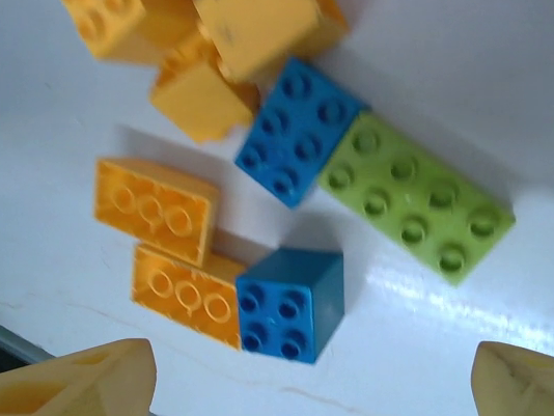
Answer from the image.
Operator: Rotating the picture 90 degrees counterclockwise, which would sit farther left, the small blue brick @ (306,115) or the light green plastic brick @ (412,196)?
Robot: the small blue brick
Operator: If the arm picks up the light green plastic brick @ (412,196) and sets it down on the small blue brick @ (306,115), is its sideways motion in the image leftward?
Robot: yes
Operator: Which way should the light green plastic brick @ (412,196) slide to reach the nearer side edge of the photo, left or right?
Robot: right
